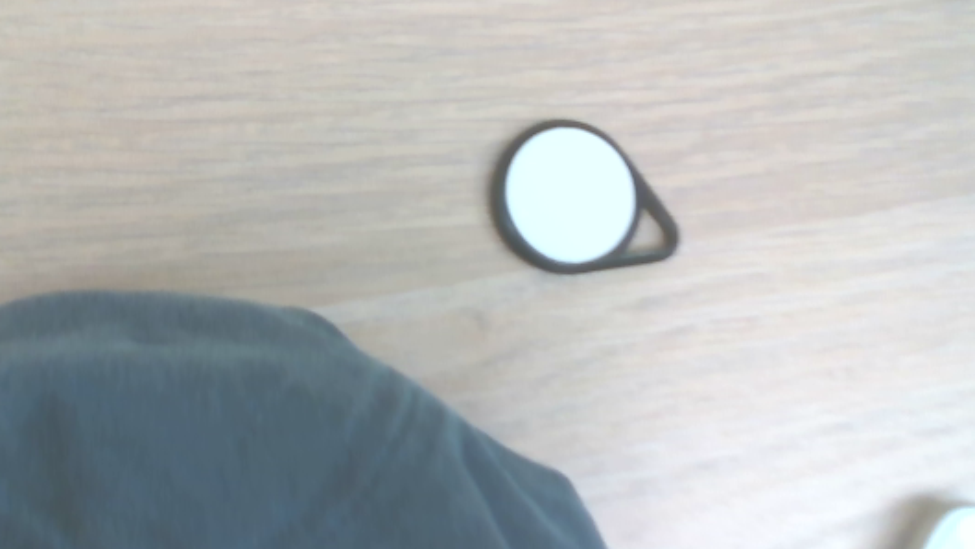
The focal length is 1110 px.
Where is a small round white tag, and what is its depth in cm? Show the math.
Location: (566, 192)
Opposite edges: (516, 135), (616, 265)
Apparent size = sqrt((616 - 516)^2 + (265 - 135)^2) = 164 px
Physical size: about 3.6 cm
Distance = focal length * physical size / apparent size = 1110 * 3.6 / 164 = 24.4 cm
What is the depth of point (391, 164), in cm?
24.2
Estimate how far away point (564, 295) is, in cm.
24.8
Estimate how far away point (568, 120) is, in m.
0.248
